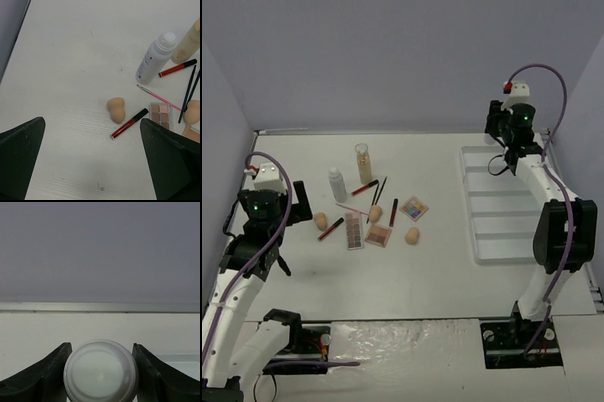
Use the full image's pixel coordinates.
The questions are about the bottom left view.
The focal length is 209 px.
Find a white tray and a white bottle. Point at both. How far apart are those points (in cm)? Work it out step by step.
White tray: at (188, 364), depth ≈ 37.7 cm
White bottle: at (101, 376), depth ≈ 9.6 cm
Offset in the image plane ≈ 16.8 cm
Depth offset = 37.7 − 9.6 = 28.1 cm
Total distance = √(offset in the image plane² + depth offset²) = √(16.8² + 28.1²) = 32.7 cm
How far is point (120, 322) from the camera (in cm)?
42.4
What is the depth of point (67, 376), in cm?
10.1
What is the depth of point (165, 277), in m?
0.391
